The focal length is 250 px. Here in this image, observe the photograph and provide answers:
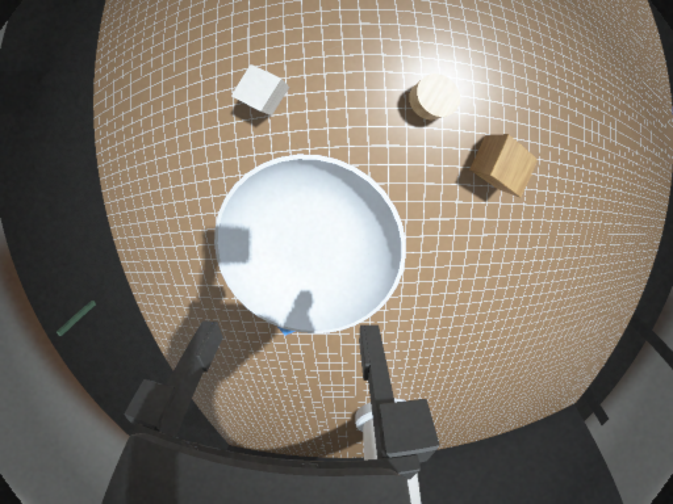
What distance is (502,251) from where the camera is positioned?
0.691 ft

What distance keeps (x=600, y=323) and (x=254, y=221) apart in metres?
0.56

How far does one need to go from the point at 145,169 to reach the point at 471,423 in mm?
623

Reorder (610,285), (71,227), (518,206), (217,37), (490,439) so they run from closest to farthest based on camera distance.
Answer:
(217,37) → (518,206) → (610,285) → (490,439) → (71,227)

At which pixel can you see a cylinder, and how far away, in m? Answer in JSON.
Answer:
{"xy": [434, 97], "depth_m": 0.143}

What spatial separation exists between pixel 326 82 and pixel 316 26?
0.05m

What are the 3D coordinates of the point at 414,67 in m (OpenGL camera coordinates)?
(0.061, 0.145, -0.153)

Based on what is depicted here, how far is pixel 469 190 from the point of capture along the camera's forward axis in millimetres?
190

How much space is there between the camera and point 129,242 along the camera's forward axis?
22.3 cm

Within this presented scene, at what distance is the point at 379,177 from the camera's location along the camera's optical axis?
0.627 feet

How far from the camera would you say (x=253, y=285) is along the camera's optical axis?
0.21 metres

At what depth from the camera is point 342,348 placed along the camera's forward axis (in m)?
0.26

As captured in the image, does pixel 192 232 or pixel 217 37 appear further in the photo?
pixel 192 232

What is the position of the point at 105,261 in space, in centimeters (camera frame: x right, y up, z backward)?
(-147.5, -6.3, -112.2)

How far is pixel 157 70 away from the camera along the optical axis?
0.492 ft

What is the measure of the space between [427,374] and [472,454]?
1.195 ft

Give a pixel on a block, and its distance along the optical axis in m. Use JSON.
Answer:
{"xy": [260, 89], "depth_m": 0.142}

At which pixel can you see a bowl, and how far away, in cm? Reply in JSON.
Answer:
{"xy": [309, 243], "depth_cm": 21.1}

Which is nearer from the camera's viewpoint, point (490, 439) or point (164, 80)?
point (164, 80)

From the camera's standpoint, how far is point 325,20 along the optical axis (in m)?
0.14
